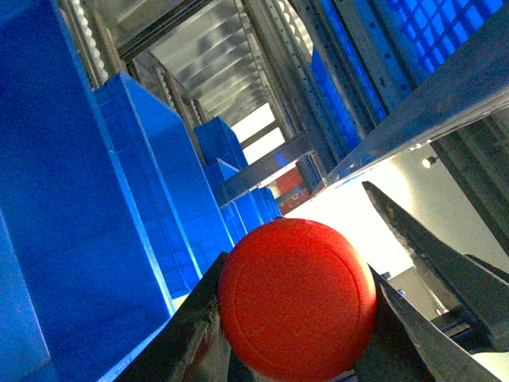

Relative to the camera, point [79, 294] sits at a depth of 38.3 centimeters.
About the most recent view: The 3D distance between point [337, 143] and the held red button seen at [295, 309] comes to 76.8 centimeters.
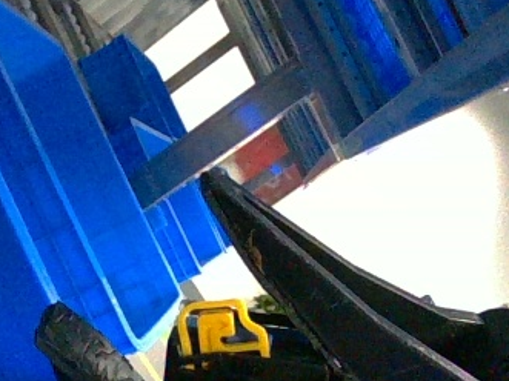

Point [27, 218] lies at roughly 57.3 centimeters from the camera.
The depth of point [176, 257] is 112.7 centimeters.
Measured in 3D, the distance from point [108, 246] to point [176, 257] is 27.1 centimeters.
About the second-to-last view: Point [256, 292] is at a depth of 7.2 centimeters.
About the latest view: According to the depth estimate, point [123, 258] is 87.1 centimeters from the camera.
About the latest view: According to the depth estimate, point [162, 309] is 83.8 centimeters from the camera.
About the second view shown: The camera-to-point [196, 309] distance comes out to 10.1 centimeters.
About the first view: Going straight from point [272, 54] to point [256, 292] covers 92.6 centimeters.
